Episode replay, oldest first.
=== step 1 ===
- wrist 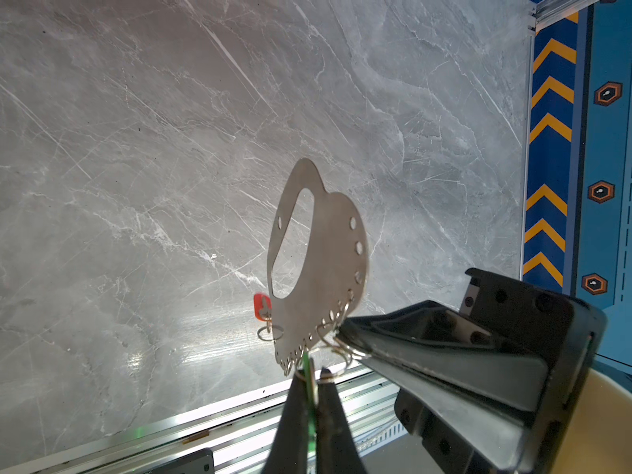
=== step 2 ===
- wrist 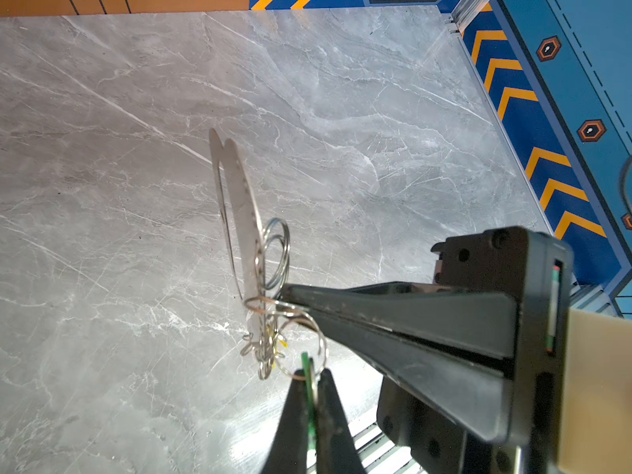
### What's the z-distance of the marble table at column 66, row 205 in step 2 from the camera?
35.4 cm.

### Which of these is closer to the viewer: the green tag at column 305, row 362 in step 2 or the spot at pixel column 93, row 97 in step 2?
The green tag at column 305, row 362 in step 2.

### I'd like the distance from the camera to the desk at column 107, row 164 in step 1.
30.1 cm.

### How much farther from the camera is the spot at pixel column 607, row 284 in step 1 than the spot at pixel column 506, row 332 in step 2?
51.6 cm.

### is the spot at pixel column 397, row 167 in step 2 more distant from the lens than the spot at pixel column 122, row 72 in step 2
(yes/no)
Yes.

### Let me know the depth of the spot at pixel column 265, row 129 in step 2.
46.5 cm.

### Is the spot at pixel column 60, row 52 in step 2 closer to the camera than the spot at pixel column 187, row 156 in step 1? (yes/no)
No.

